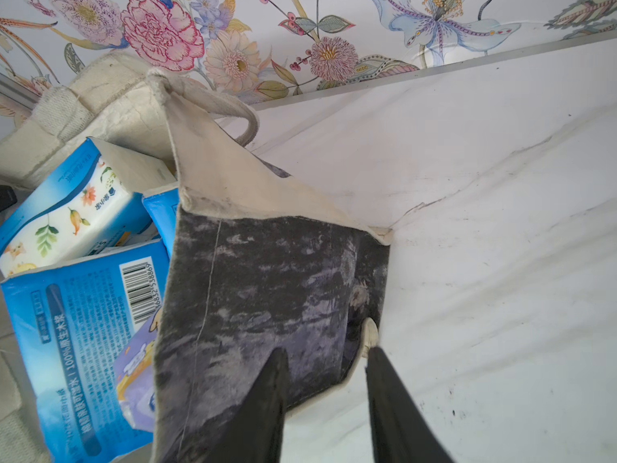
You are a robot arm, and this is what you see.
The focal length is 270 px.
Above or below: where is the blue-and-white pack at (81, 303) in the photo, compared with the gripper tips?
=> Above
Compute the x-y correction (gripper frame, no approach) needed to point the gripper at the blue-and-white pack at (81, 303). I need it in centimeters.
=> Left by 17.9 centimeters, down by 5.8 centimeters
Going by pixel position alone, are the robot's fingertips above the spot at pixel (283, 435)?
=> Yes
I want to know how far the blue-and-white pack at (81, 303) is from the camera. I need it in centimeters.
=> 19.8 centimeters
